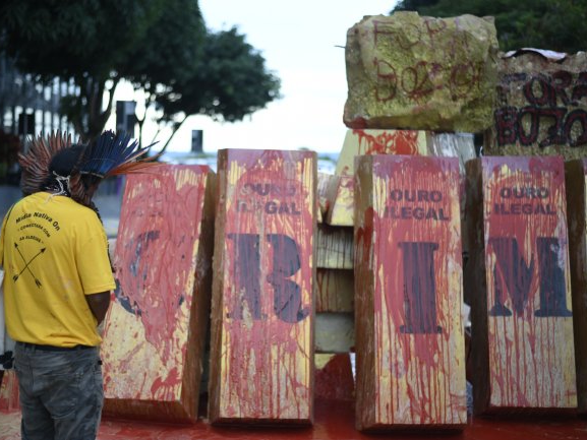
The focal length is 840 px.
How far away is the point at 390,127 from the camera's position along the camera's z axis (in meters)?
5.93

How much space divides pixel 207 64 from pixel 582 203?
2816 cm

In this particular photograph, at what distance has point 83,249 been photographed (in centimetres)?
311

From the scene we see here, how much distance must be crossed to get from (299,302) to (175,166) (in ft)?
3.69

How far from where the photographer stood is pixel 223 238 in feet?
15.6

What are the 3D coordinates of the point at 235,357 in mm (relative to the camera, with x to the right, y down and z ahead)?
(-312, 740, 4544)

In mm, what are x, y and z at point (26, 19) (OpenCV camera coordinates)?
(-5174, -3891, 16338)

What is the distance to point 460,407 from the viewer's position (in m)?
4.47

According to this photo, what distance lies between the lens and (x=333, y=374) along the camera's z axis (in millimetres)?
5562

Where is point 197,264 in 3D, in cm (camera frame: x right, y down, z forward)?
(-54, 25, 480)

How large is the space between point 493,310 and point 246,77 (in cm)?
2929

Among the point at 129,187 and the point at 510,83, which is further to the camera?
the point at 510,83

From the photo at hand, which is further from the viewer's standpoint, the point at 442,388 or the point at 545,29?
the point at 545,29

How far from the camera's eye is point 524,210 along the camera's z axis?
197 inches

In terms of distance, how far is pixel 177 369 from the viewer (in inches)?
177

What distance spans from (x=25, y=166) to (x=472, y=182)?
2.85m

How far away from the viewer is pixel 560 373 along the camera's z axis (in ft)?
15.7

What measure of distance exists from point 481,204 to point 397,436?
1.47 m

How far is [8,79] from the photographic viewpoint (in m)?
27.1

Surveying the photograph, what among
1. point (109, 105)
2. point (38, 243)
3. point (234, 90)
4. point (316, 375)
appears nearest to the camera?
point (38, 243)

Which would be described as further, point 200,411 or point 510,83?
point 510,83

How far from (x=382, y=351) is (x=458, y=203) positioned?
0.97m

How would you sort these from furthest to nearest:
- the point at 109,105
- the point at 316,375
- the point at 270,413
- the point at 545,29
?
1. the point at 109,105
2. the point at 545,29
3. the point at 316,375
4. the point at 270,413
